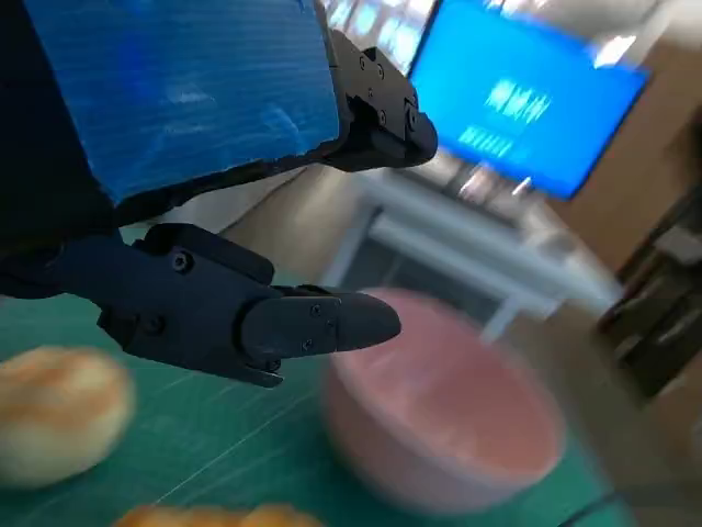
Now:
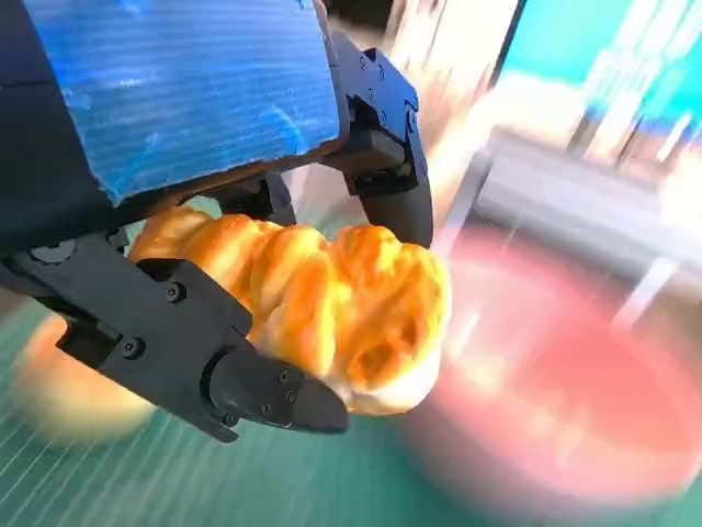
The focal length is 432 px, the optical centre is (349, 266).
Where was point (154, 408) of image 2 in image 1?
[110, 448]
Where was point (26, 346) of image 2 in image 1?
out of view
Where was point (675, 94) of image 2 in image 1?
[529, 153]
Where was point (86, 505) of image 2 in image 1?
out of view
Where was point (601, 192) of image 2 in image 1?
[475, 229]
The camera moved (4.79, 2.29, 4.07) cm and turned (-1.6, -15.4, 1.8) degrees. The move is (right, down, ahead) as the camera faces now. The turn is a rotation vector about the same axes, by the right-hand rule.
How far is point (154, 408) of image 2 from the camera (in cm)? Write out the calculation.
Same point in image 1: (110, 448)
Lens distortion: small
Without the rotation = (110, 448) rotated by (1.6, 15.4, -1.8) degrees = (251, 422)
Shift in x = 251 - 154 = 97 px
Pixels from centre = 251 - 349 = -98 px
Depth = (focal length × move right - pixels from centre × move ahead) / shift = (432 × 4.79 - (-98) × 4.07) / 97 = (2069.28 - (-398.86)) / 97 = 2468.14 / 97 = 25.4 cm
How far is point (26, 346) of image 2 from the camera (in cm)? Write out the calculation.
Same point in image 1: out of view, so can't triangulate
Estimated depth ≈ 26.4 cm
